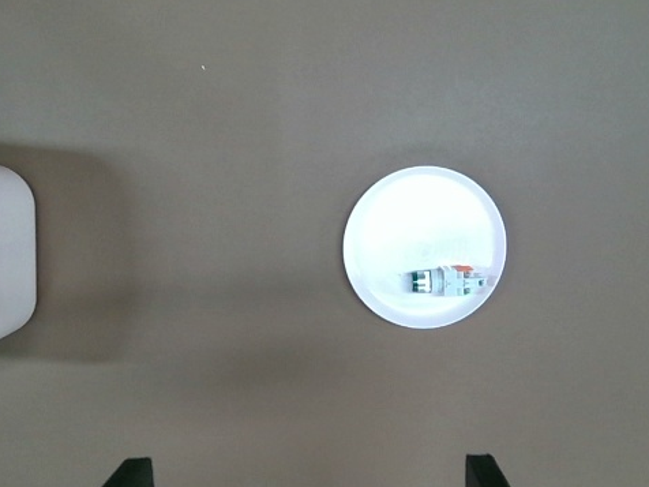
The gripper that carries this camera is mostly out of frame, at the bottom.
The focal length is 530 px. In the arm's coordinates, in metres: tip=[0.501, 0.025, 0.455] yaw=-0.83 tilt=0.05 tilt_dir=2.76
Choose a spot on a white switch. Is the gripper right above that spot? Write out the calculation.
White switch: at (445, 281)
Where the gripper would land: (350, 271)
Offset right in the picture ≈ 0.105 m
Offset up in the picture ≈ -0.008 m
Picture right, in the arm's axes = (cos(yaw), sin(yaw)) = (cos(-0.83), sin(-0.83)) = (0.675, -0.738)
Picture up, in the arm's axes = (-sin(yaw), cos(yaw)) = (0.738, 0.675)
Move = offset right · picture right + offset up · picture up = 0.105 · (0.675, -0.738) + (-0.008) · (0.738, 0.675) = (0.065, -0.083) m
Goal = tip + move = (0.501, 0.025) + (0.065, -0.083) = (0.566, -0.058) m
Distance to move = √(0.065² + (-0.083)²) = 0.105 m
Lined up (within 0.02 m)? 0.105 ≥ 0.02, so no
